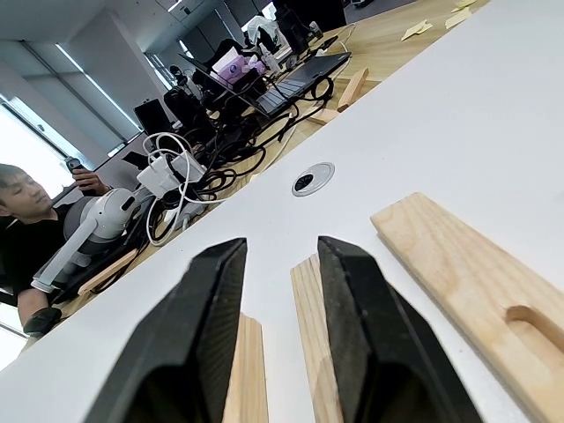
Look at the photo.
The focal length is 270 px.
Tell me the distance from the viewpoint to point (x=11, y=401).
(A) 16.1 in (B) 34.7 in
Answer: A
Tell me the distance from the viewpoint to point (x=334, y=231).
(A) 3.4 in (B) 9.2 in (C) 5.6 in (D) 15.2 in
Answer: B
Tell me the distance from the viewpoint to point (x=425, y=204).
(A) 12.3 in (B) 6.6 in (C) 22.7 in (D) 42.1 in
Answer: B
Tell me the distance from the viewpoint to point (x=531, y=226).
(A) 5.6 in (B) 2.6 in
Answer: A
